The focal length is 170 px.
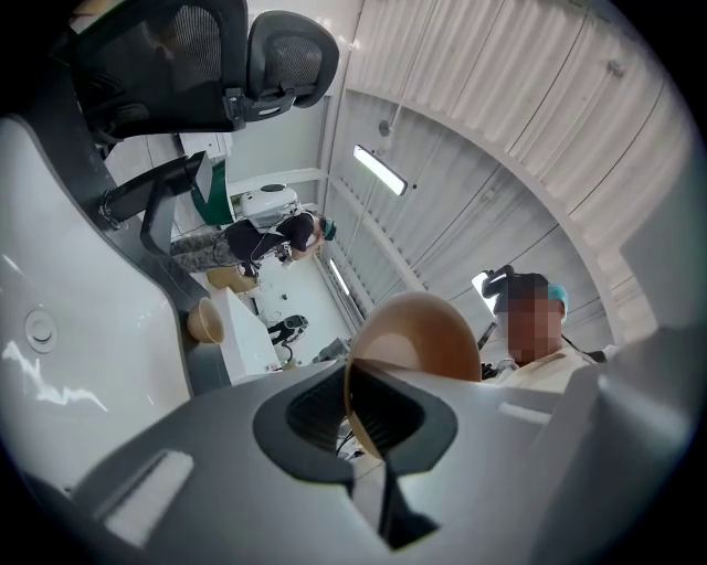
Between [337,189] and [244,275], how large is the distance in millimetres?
2500

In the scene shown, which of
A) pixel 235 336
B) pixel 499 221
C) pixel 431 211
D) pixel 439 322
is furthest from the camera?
pixel 431 211

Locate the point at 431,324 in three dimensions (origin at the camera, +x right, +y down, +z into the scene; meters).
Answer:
(0.073, 0.042, 0.136)

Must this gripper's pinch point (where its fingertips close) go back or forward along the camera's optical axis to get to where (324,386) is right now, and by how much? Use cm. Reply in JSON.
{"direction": "back", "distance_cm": 3.3}

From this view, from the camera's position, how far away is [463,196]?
4.717 ft

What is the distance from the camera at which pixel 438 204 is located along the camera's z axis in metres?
1.74

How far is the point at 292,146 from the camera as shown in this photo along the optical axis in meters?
2.65

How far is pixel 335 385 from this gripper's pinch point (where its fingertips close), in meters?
0.03

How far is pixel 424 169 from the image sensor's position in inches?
66.48

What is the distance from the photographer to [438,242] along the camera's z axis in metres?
1.93

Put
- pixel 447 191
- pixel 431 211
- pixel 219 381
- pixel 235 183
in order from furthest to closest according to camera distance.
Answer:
pixel 235 183, pixel 431 211, pixel 447 191, pixel 219 381

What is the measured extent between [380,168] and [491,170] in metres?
1.27

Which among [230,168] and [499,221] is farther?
[230,168]

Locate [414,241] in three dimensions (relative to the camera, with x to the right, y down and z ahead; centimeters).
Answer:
(94.9, -53.8, 228.4)

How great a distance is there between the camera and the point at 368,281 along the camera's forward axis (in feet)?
12.80

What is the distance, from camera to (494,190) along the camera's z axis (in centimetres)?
113.9

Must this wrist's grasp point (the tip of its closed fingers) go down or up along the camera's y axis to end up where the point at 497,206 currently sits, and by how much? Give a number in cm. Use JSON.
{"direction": "up", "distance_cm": 71.7}

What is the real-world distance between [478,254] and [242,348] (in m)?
2.34

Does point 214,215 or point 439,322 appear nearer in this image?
point 439,322

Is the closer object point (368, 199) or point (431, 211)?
point (431, 211)

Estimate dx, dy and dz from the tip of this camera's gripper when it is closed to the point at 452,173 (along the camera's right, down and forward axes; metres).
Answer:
(1.086, -1.163, 1.321)

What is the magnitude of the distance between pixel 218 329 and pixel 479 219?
6.785 ft

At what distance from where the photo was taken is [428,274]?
2266 millimetres

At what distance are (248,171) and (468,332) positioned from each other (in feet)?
12.62

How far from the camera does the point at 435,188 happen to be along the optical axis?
1676 millimetres

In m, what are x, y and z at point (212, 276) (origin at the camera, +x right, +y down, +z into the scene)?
(-2.083, -0.027, 2.139)

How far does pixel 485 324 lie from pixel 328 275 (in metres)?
3.89
